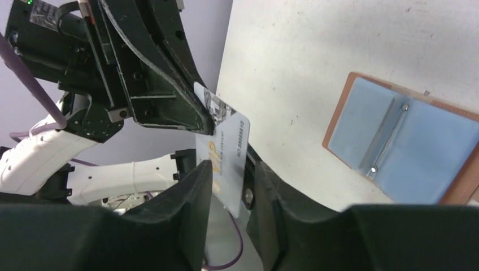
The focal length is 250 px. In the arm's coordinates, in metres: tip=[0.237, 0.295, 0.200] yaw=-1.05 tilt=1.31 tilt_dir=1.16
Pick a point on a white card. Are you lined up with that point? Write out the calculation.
White card: pixel (222, 147)
Spot straight below the gripper: (234, 165)
Error right in the image: about -0.009 m
Error up in the image: about 0.011 m
Image right, in the arm's axes = (cos(yaw), sin(yaw)) = (cos(-1.05), sin(-1.05)) = (0.498, -0.867)
Image up, in the arm's axes = (-sin(yaw), cos(yaw)) = (0.867, 0.498)
Move = error right * image right + error up * image up = -0.009 * (0.498, -0.867) + 0.011 * (0.867, 0.498) = (0.005, 0.013) m
Goal = tip + move = (0.237, 0.295) + (0.005, 0.013) = (0.242, 0.308) m
Length of the move = sqrt(0.005^2 + 0.013^2) = 0.014 m
Lined up (within 0.02 m)? 0.014 < 0.02, so yes
